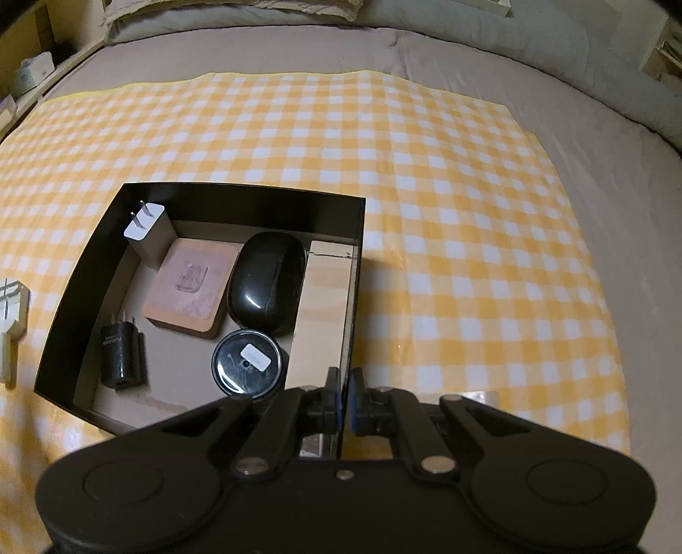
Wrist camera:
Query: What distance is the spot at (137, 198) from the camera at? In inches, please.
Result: about 8.2 in
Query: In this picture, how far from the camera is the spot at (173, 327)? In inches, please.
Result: about 8.3 in
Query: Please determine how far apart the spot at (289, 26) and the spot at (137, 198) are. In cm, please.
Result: about 67.2 cm
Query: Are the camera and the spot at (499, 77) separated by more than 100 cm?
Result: nope
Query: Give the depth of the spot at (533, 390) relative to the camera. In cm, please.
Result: about 22.1 cm
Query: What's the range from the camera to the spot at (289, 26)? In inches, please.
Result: about 21.9 in
